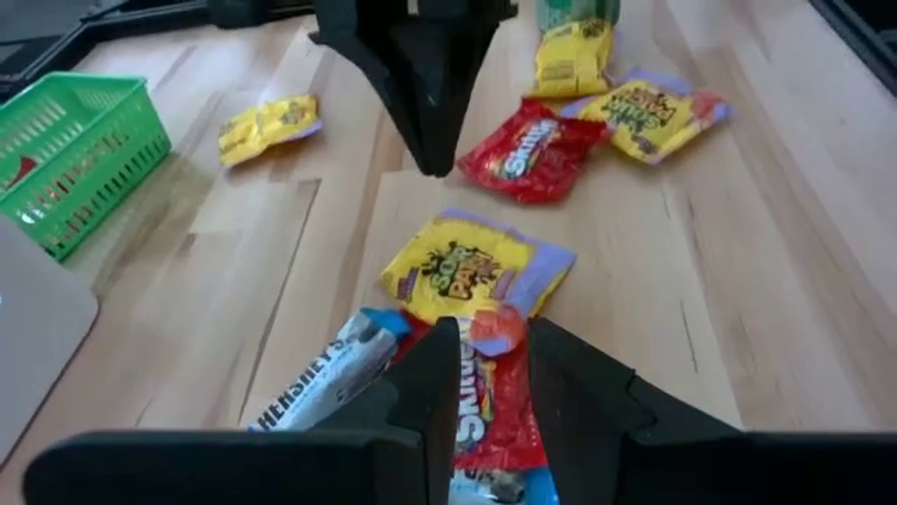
(1) which way to nudge the arm for the silver-and-blue bar at (321, 382), left or right
Solution: The silver-and-blue bar at (321, 382) is positioned to the gripper's left.
(2) What up/down adjustment of the end effector, in its own frame, centers it on the silver-and-blue bar at (321, 382)? Answer in cm.
Solution: The up/down offset of the silver-and-blue bar at (321, 382) from the tool axis, in the end effector's frame, is 6.5 cm down.
(3) how far ahead along the gripper direction is the silver-and-blue bar at (321, 382)
Answer in cm.
Solution: The approach depth from the fingertips to the silver-and-blue bar at (321, 382) is about 7.2 cm.
(4) Could you estimate how far the yellow Sour Patch packet at (470, 270) is from the camera? Answer in cm.
Solution: The z-distance from the camera to the yellow Sour Patch packet at (470, 270) is 23.4 cm.
